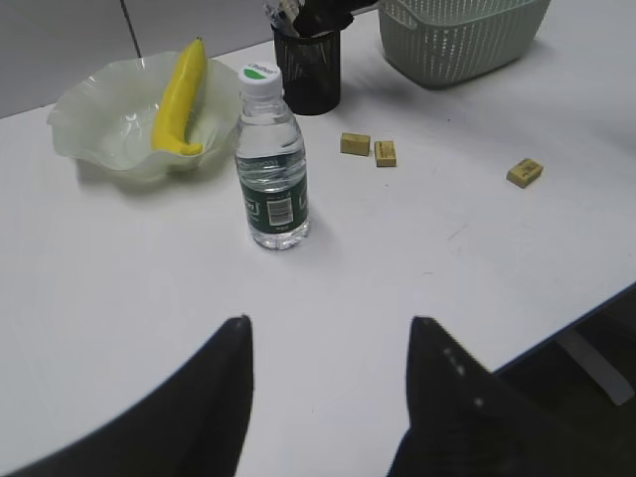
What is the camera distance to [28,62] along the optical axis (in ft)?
1.979

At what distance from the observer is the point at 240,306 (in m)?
0.420

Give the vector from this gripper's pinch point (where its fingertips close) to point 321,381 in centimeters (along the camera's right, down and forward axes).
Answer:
(0.0, 8.7, 25.2)

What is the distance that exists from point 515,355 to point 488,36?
0.387m

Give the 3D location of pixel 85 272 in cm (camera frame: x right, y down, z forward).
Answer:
(-21.3, 4.8, 45.1)

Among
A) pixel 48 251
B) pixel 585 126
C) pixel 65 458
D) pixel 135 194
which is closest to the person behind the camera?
pixel 65 458

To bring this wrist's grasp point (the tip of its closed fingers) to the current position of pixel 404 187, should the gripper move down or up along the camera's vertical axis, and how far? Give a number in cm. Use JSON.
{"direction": "up", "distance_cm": 7.0}

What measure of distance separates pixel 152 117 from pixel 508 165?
42.4 cm

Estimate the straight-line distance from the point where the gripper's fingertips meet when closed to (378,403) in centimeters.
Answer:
26.1

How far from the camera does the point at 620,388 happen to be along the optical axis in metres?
1.059

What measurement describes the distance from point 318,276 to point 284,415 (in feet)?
0.411

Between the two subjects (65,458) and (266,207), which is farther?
(266,207)

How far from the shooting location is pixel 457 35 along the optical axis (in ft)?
1.861

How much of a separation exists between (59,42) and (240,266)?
393 millimetres

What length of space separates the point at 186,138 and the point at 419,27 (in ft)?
0.996

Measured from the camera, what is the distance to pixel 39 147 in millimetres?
582

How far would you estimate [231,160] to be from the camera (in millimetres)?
553

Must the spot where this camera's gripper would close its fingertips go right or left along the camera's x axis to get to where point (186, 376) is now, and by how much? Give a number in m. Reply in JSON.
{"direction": "left", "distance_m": 0.026}

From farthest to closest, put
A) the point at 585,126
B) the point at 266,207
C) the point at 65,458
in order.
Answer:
the point at 585,126, the point at 266,207, the point at 65,458

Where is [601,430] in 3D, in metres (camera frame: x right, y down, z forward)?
(0.591, 0.440, 1.027)

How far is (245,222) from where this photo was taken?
48.7 centimetres

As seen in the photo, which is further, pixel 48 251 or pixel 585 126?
pixel 585 126

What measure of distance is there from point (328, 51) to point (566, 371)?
0.949m

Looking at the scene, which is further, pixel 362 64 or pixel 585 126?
pixel 362 64

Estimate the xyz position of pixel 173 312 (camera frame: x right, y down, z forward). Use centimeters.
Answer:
(-12.3, 7.9, 41.8)

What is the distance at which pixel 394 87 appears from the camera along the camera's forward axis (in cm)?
64.0

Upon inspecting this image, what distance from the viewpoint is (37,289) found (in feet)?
1.443
